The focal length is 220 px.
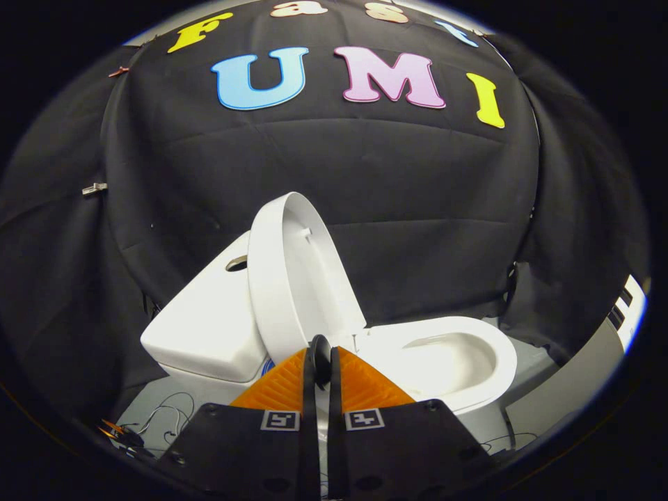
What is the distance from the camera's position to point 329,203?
0.708 m

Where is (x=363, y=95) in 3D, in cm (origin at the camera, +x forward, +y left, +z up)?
(53.7, -10.1, 56.2)

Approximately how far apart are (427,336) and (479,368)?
0.199 metres

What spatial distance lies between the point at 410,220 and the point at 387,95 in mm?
511

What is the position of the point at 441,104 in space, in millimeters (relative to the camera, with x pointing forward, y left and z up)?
(545, -387, 591)

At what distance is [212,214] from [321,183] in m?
0.393

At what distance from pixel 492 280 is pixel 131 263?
5.556 feet

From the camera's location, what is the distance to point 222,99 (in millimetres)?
486

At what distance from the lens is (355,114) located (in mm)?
572

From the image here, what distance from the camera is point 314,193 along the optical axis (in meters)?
0.688

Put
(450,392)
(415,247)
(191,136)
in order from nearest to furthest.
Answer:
(450,392) < (191,136) < (415,247)

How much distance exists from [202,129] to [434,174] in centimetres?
80.7

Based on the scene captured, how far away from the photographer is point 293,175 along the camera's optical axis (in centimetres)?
65.4

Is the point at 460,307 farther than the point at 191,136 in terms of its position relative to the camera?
Yes

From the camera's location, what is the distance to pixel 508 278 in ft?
3.161

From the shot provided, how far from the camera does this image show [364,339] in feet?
1.701

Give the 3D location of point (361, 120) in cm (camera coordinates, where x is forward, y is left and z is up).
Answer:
(58.4, -9.1, 46.8)

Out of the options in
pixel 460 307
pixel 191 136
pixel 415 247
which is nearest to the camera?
pixel 191 136

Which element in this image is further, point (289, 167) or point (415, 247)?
point (415, 247)

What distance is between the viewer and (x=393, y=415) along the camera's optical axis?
0.202ft

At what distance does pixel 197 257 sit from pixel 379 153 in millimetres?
781

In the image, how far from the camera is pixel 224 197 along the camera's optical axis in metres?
0.663

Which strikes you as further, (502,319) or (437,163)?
(502,319)
